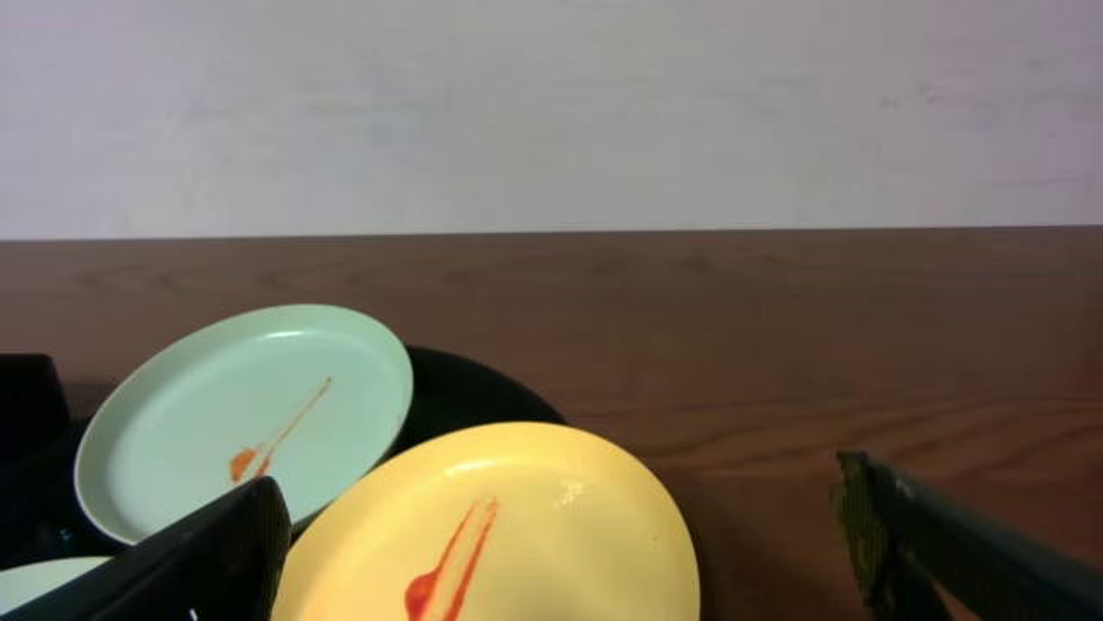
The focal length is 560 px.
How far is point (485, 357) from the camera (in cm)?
41.7
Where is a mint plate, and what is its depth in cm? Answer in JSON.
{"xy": [242, 423], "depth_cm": 33.8}
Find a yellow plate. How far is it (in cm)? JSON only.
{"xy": [516, 528], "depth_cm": 26.7}
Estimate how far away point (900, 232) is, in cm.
58.7
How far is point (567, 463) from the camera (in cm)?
28.8
